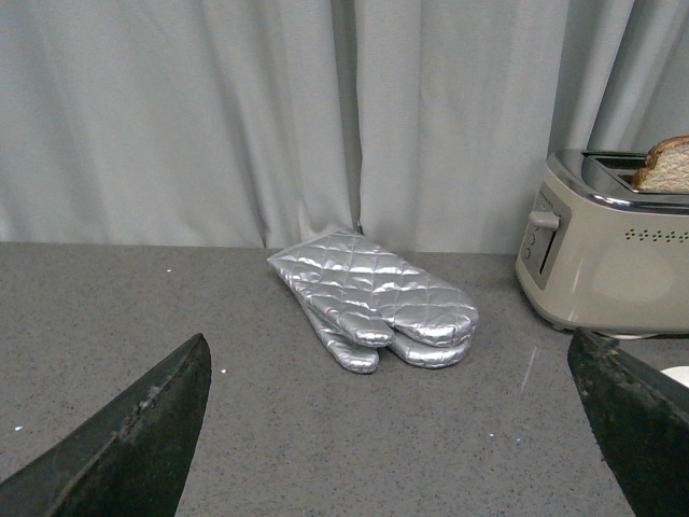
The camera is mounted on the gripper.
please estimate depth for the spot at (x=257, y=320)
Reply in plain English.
From the viewpoint of this photo, the spot at (x=257, y=320) is 0.544 m away.

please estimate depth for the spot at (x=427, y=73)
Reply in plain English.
From the viewpoint of this photo, the spot at (x=427, y=73) is 0.548 m away.

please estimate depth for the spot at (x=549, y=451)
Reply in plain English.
From the viewpoint of this photo, the spot at (x=549, y=451) is 0.394 m away.

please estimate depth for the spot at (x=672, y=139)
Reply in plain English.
From the viewpoint of this photo, the spot at (x=672, y=139) is 0.453 m away.

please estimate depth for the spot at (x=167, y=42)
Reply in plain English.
From the viewpoint of this photo, the spot at (x=167, y=42) is 0.527 m away.

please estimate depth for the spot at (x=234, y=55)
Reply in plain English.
From the viewpoint of this photo, the spot at (x=234, y=55) is 0.540 m away.

